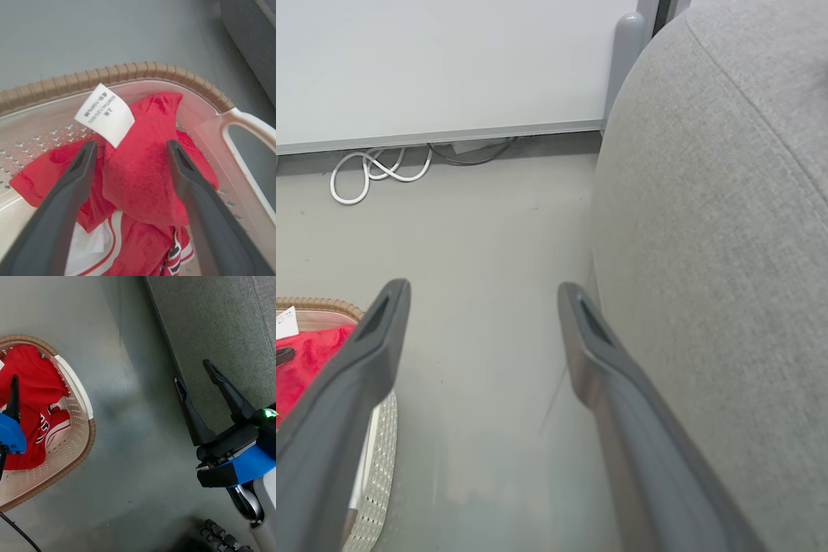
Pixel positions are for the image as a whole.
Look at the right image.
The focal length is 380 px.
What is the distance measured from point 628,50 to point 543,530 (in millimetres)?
626

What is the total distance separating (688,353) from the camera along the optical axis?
18.8cm

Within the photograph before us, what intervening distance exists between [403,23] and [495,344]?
467 millimetres

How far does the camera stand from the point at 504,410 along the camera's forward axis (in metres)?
0.42

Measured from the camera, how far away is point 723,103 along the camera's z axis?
0.21 metres

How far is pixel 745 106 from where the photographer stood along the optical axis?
0.20m

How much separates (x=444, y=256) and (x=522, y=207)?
0.523 ft

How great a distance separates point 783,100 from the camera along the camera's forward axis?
187 mm

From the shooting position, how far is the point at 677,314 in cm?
20.2

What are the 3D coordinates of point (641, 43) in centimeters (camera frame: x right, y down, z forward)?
(12.9, -34.0, 56.3)

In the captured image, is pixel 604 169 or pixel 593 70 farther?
pixel 593 70

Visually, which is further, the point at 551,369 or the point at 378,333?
the point at 551,369

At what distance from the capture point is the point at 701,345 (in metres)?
0.18

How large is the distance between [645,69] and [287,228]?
23.71 inches

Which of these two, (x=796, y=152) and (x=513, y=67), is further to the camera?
(x=513, y=67)

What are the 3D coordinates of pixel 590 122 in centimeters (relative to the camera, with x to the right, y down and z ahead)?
(6.3, -26.5, 65.8)

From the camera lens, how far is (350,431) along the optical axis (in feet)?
0.21
